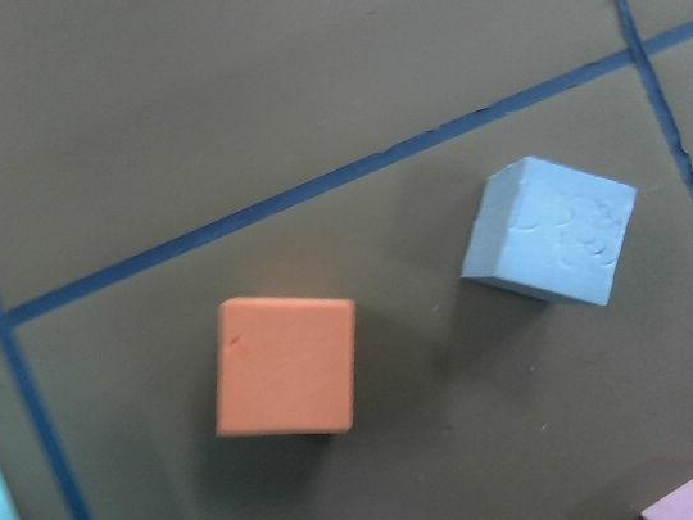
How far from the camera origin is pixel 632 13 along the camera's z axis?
1.039 feet

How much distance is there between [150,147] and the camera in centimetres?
30.5

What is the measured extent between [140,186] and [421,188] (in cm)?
14.4

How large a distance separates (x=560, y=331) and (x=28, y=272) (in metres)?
0.28

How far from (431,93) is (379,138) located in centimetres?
3.6

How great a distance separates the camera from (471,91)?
31.1 centimetres

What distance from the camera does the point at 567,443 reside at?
312mm

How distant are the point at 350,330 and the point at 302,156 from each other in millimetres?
95

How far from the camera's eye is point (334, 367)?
0.27 m

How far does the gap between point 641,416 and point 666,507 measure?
4.9 centimetres

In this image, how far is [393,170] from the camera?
309mm

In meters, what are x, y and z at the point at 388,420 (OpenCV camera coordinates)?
(0.021, 0.082, 0.307)

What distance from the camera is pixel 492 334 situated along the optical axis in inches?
12.21

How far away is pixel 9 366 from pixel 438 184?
9.41 inches

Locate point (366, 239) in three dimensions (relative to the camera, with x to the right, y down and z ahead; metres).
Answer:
(0.010, -0.011, 0.307)

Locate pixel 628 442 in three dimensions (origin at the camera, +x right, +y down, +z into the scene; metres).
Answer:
(0.147, 0.095, 0.313)

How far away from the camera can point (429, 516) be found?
30.9 cm

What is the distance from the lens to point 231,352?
10.53 inches
